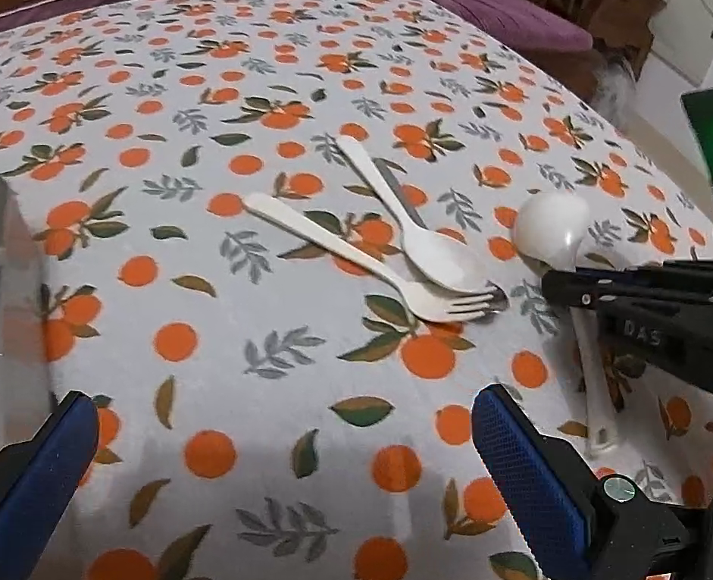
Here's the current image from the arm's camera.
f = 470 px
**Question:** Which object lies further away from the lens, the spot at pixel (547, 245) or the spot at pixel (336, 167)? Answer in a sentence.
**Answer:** The spot at pixel (336, 167) is farther.

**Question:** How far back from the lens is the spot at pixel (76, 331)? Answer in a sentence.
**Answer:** It's 194 millimeters away.

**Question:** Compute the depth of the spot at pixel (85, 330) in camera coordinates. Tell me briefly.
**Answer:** Close to 195 millimeters.

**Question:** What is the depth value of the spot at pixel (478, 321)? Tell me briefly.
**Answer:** Close to 238 millimeters.

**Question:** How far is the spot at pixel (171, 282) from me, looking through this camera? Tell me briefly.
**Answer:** Maybe 222 millimeters.

